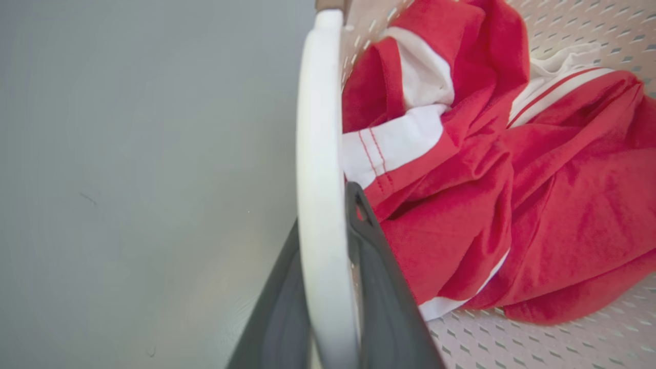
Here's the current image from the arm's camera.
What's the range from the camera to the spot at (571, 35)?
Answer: The camera is separated from the spot at (571, 35) by 6.6 inches.
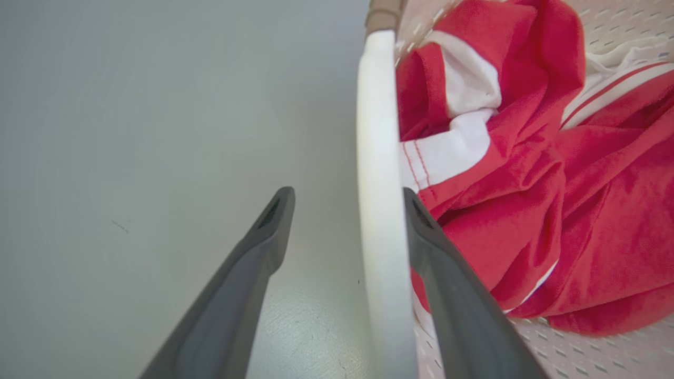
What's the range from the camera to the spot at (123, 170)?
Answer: The camera is separated from the spot at (123, 170) by 8.5 inches.
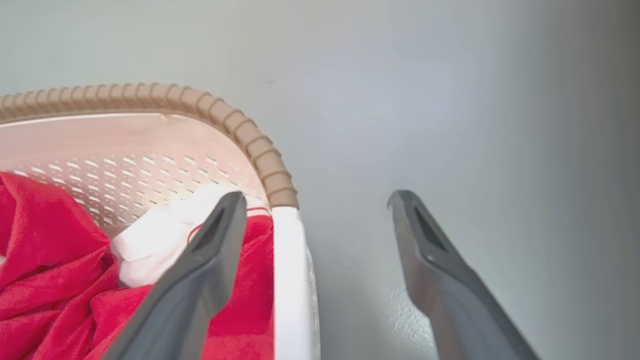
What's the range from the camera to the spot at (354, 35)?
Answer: The camera is separated from the spot at (354, 35) by 12.2 inches.
